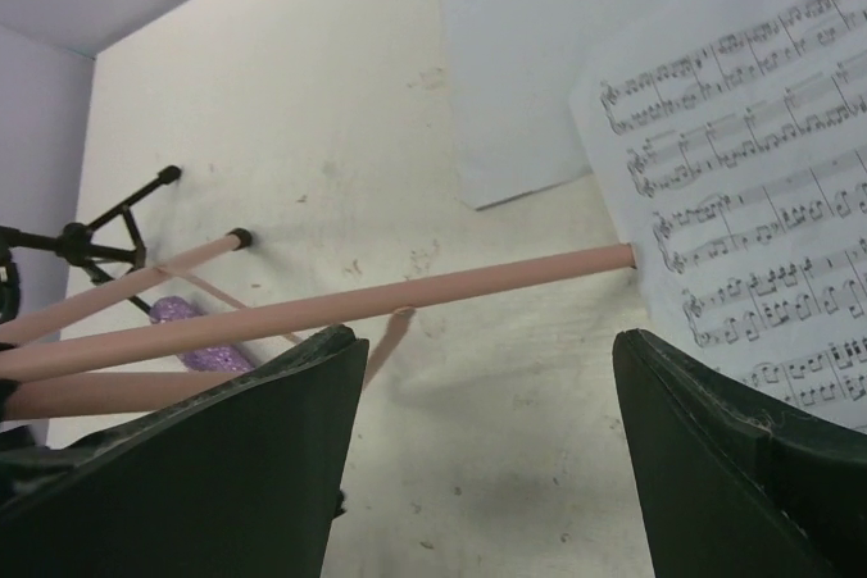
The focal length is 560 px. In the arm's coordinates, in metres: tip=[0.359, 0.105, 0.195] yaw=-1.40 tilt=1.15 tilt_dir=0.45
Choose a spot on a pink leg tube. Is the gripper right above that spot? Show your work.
Pink leg tube: pixel (42, 360)
Going straight down, the gripper lands at: (671, 360)
Error right in the picture ~ -0.166 m
Error up in the picture ~ -0.004 m
Picture right, in the arm's axes = (cos(yaw), sin(yaw)) = (cos(-1.40), sin(-1.40)) = (0.170, -0.985)
Picture up, in the arm's axes = (-sin(yaw), cos(yaw)) = (0.985, 0.170)
Move = error right * picture right + error up * picture up = -0.166 * (0.170, -0.985) + (-0.004) * (0.985, 0.170) = (-0.032, 0.163) m
New position = tip + move = (0.359, 0.105) + (-0.032, 0.163) = (0.327, 0.268) m
Length of the move = sqrt((-0.032)**2 + 0.163**2) = 0.166 m
Lined up (within 0.02 m)? 0.166 >= 0.02, so no
